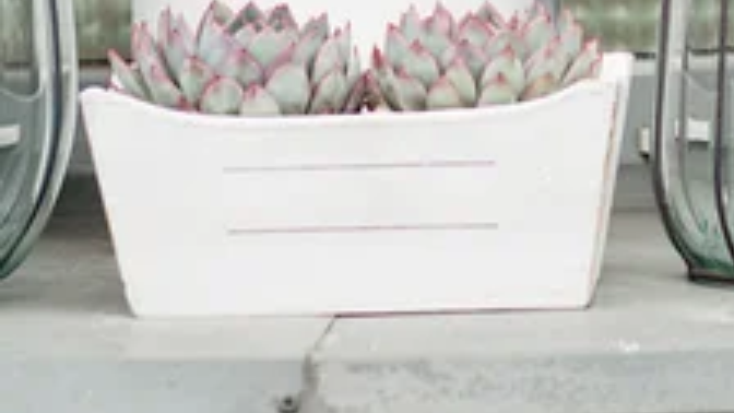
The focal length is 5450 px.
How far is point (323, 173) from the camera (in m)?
1.998
